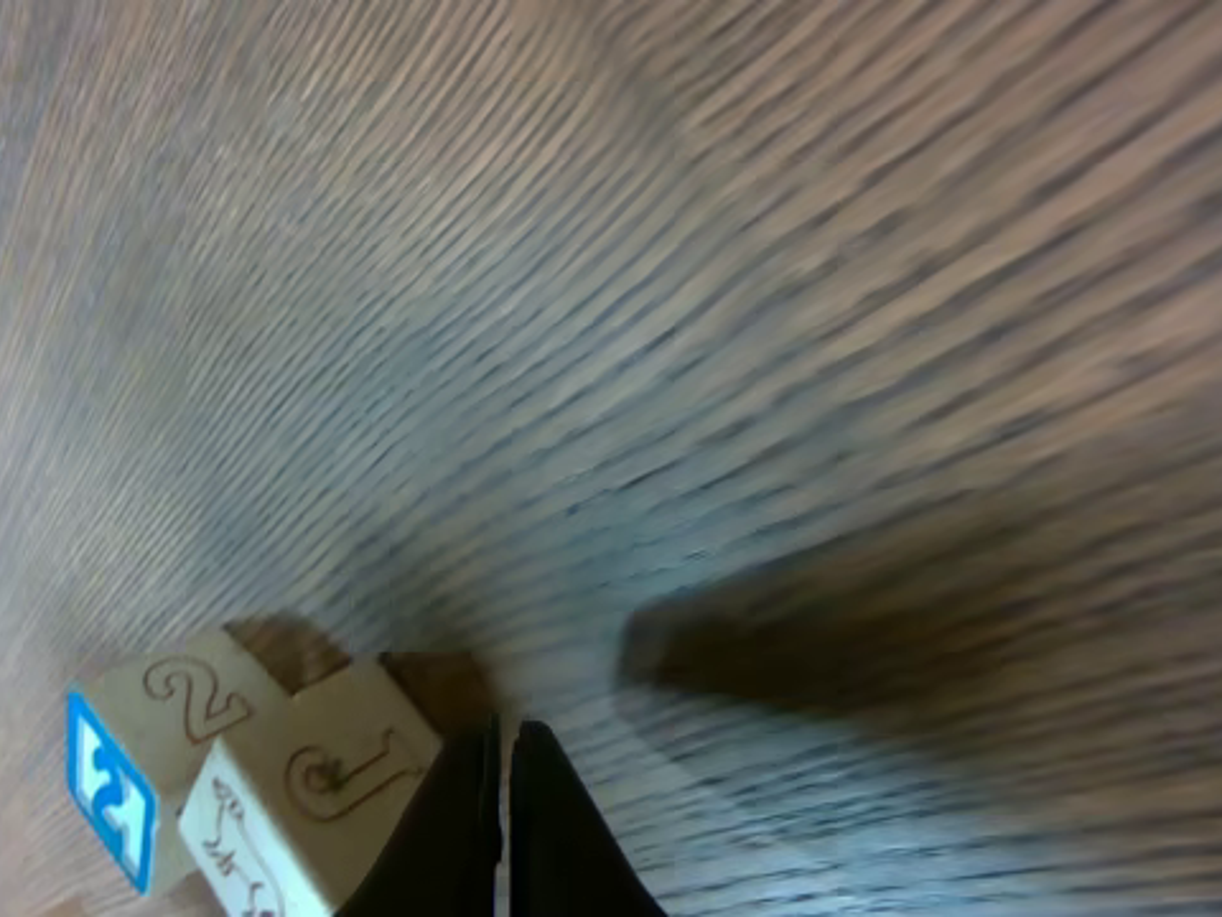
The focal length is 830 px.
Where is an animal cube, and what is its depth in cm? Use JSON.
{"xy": [151, 711], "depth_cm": 14.0}
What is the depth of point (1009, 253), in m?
0.067
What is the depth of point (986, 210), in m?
0.068
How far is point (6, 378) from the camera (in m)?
0.210
